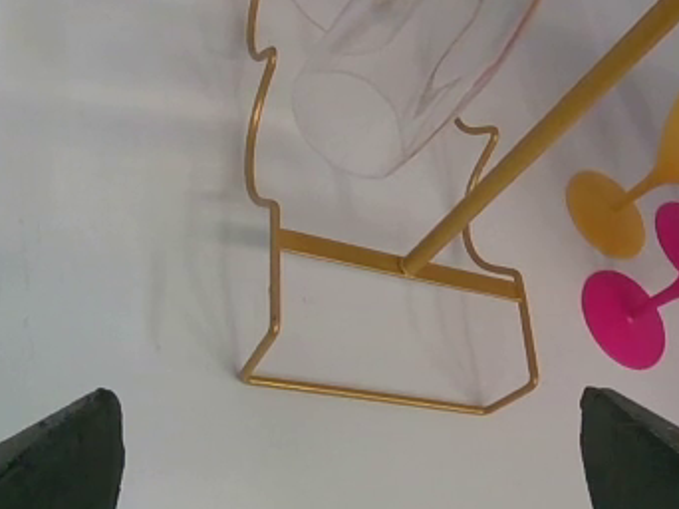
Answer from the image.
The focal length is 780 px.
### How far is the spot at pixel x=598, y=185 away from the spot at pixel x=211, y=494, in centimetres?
It comes to 38.4 cm.

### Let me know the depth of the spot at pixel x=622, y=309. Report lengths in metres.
Looks like 0.531 m.

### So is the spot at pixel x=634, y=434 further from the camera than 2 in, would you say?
yes

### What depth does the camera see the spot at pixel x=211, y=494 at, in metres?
0.347 m.

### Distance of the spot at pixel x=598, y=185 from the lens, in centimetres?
58.5 cm from the camera.

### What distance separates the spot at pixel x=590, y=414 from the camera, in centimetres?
The depth is 14.1 cm.

